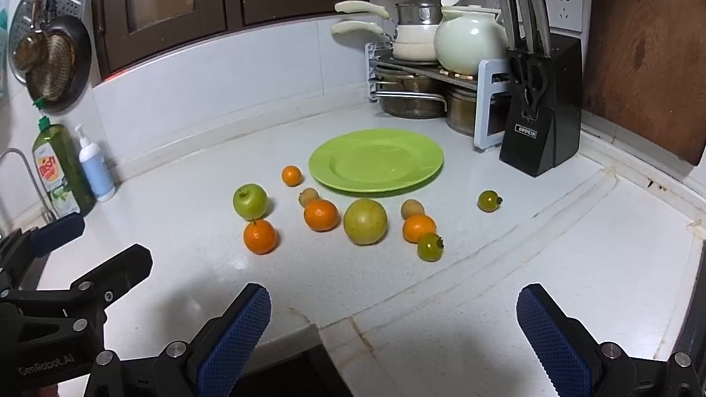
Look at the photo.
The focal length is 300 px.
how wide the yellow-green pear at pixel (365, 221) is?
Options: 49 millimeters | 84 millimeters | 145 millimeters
49 millimeters
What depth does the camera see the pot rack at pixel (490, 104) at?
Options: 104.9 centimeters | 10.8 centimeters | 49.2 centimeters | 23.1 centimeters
49.2 centimeters
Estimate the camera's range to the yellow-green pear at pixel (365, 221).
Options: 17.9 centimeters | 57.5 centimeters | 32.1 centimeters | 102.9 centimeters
32.1 centimeters
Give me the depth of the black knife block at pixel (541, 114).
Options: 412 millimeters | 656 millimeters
412 millimeters
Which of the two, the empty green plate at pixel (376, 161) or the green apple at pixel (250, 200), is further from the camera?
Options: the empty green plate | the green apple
the empty green plate
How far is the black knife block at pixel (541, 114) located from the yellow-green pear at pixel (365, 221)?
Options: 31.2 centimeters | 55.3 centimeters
31.2 centimeters
